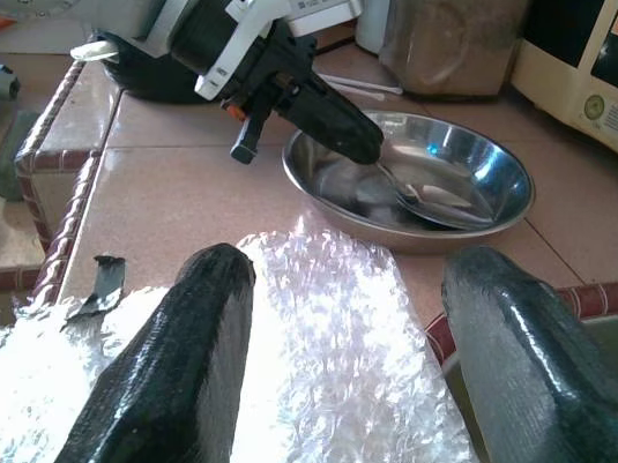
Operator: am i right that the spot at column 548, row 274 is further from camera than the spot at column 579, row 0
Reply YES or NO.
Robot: NO
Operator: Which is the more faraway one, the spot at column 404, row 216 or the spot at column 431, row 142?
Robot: spot at column 431, row 142
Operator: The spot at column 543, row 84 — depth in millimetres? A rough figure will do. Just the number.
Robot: 440
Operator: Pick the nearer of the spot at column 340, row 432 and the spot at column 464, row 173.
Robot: spot at column 340, row 432
